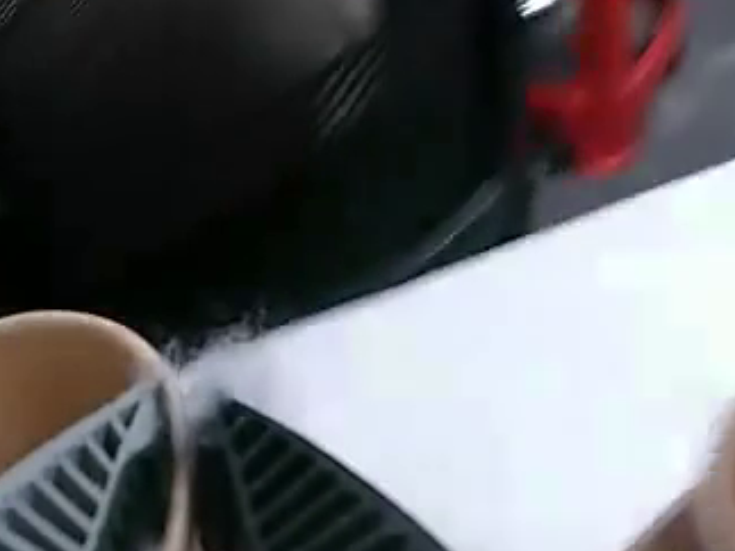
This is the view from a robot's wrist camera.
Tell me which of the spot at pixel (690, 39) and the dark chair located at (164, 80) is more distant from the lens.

The spot at pixel (690, 39).

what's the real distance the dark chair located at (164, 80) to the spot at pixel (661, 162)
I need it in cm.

Around 93.5 cm.

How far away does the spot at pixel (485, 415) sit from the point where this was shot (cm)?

Around 44.5 cm.

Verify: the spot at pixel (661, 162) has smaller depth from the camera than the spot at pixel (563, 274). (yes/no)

No.

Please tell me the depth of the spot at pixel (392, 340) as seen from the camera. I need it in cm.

Around 46.7 cm.

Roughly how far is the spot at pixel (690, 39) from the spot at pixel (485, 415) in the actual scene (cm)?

Around 126.9 cm.

